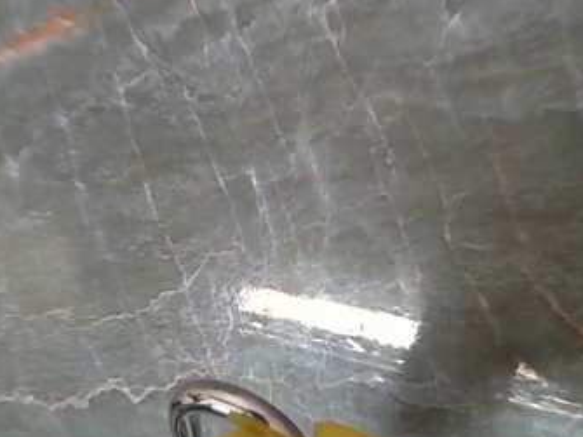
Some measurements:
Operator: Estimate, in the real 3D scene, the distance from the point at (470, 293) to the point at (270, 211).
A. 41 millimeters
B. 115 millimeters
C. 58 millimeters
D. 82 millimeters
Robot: A
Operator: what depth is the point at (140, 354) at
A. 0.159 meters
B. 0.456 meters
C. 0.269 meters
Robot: A
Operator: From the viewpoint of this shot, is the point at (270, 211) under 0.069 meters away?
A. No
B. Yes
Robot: A
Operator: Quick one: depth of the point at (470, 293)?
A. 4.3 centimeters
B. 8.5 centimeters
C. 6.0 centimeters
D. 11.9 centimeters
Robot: D
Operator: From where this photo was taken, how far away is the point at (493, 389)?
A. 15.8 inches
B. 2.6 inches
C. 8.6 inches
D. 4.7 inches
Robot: D
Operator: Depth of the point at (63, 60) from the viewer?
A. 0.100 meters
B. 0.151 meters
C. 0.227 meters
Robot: B
